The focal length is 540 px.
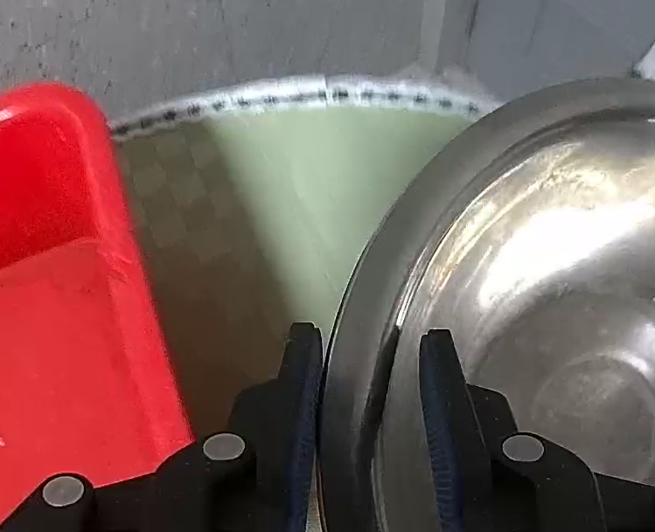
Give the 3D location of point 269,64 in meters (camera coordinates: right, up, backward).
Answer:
(-0.127, 0.423, -1.085)

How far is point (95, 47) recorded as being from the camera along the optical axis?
786mm

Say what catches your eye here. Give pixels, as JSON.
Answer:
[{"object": "steel bowl", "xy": [630, 295]}]

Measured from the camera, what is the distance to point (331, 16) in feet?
3.533

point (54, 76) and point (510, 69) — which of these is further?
point (510, 69)

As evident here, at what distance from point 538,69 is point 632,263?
3.090 feet

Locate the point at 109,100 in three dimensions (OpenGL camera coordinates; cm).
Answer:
(-40.1, 28.9, -89.6)

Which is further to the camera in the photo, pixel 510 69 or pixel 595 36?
pixel 510 69

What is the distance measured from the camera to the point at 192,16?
86.6 cm

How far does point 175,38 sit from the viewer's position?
88.0cm

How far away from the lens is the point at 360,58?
1.243m

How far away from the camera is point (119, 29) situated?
0.789 meters

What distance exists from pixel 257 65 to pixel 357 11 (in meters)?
0.265

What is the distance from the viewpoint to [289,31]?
3.419ft

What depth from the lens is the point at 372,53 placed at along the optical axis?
1.260 meters

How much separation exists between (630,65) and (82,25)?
2.951ft

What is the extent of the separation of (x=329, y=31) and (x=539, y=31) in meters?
0.463
